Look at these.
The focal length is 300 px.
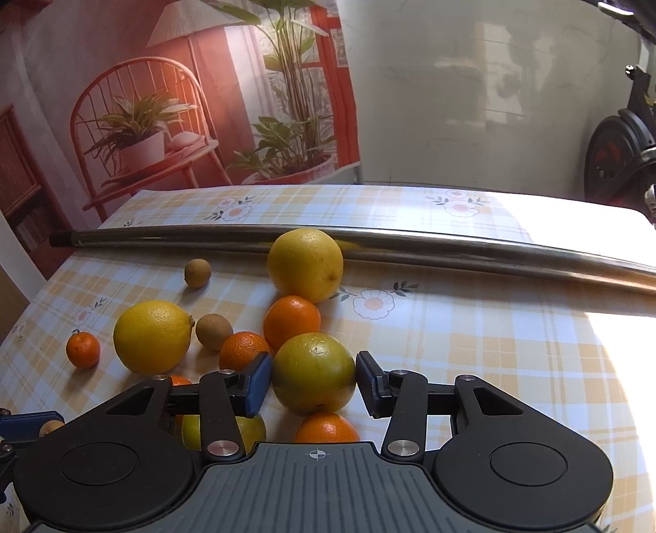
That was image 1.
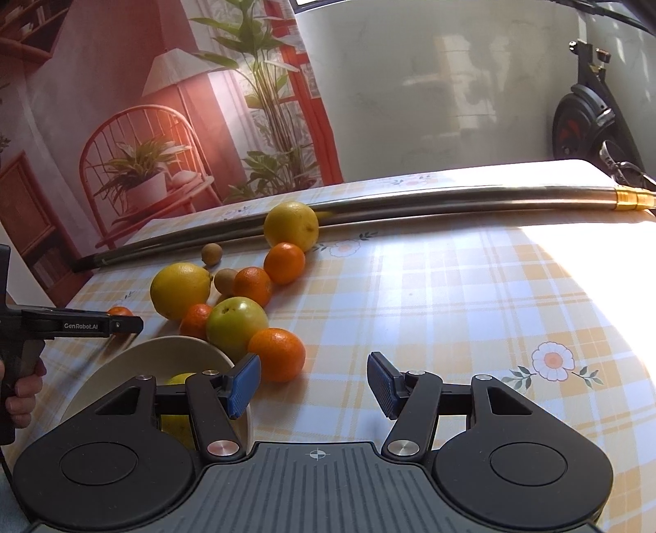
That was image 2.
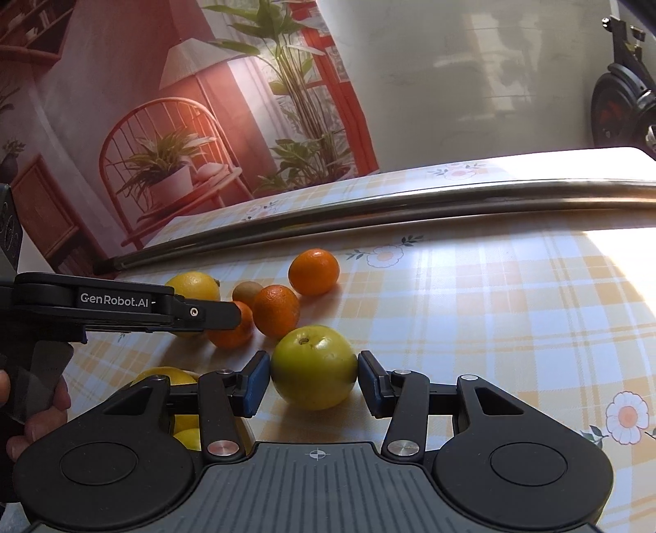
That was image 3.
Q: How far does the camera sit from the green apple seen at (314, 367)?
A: 129 mm.
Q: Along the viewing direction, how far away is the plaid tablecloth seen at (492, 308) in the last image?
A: 171 mm.
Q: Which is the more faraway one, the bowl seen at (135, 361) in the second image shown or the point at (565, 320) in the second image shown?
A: The bowl seen at (135, 361) in the second image shown.
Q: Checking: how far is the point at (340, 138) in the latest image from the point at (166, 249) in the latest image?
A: 819 mm.
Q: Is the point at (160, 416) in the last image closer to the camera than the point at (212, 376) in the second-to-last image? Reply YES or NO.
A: YES.
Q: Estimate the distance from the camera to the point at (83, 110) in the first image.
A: 555 mm.
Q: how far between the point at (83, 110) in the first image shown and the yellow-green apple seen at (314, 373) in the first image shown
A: 926 mm.
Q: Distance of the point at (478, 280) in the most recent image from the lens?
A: 191 mm.
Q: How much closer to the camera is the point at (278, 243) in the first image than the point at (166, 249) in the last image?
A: 202 mm.
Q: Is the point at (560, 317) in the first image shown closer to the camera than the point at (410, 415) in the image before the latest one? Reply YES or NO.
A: NO.
